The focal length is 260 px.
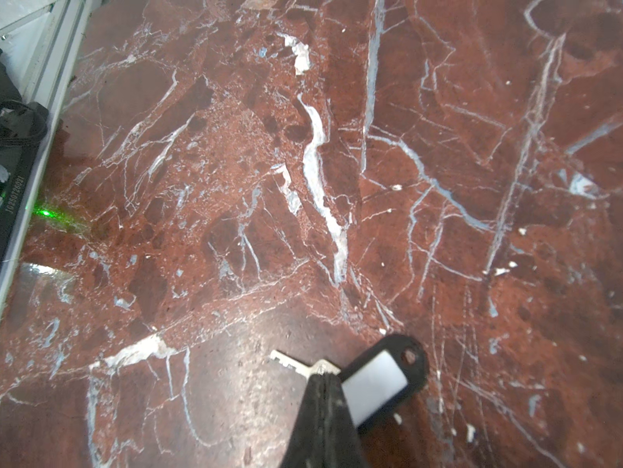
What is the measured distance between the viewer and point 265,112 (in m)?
0.186

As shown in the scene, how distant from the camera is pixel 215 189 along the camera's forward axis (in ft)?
0.567

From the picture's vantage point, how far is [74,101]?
0.265 m

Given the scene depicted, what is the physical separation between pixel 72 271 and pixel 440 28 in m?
0.287

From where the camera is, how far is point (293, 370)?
12.0cm

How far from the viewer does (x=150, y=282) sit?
0.525ft

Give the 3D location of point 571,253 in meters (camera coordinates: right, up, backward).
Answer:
(0.109, -0.008, -0.106)

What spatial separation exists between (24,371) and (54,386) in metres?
0.029

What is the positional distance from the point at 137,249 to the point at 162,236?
1.9 centimetres

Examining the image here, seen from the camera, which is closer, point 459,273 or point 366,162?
point 459,273

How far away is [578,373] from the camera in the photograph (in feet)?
0.303

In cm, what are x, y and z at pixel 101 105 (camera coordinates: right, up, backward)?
(-19.2, 11.0, -24.9)

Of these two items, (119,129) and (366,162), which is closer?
(366,162)

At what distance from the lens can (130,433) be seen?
13.1 centimetres

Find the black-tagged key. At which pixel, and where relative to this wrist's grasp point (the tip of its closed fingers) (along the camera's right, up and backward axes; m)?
[303,365], offset (-0.006, -0.005, -0.026)

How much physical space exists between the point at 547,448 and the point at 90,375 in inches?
8.37

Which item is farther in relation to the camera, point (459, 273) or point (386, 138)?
point (386, 138)

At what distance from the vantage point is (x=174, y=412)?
128mm
